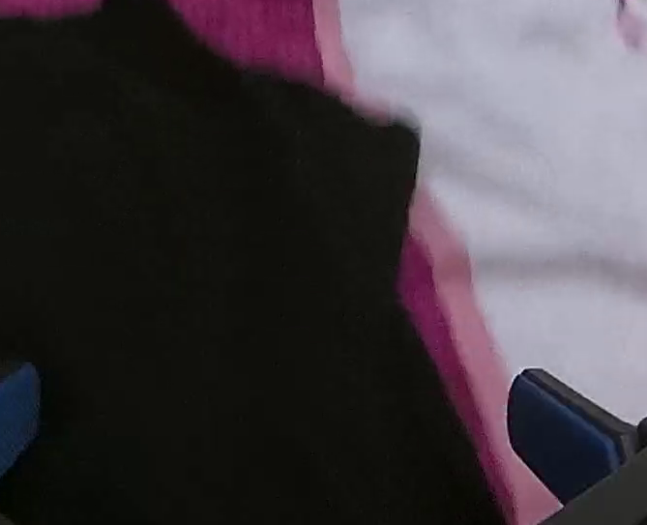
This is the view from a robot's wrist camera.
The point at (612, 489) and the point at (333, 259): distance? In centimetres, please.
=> roughly 13.3 cm
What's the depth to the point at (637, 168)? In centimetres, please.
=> roughly 30.6 cm
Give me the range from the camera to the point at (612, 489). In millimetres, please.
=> roughly 76 mm
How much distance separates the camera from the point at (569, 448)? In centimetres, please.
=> roughly 10.9 cm
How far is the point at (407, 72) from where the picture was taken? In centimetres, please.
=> roughly 32.8 cm
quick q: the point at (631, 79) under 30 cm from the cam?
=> nope
